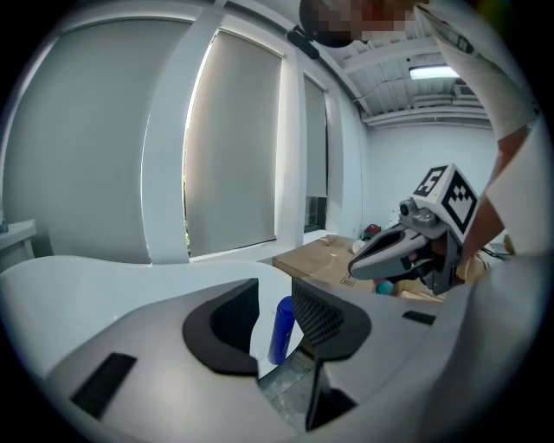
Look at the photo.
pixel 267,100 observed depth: 931 mm
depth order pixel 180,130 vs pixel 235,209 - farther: pixel 235,209
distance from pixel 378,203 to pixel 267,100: 2763 mm
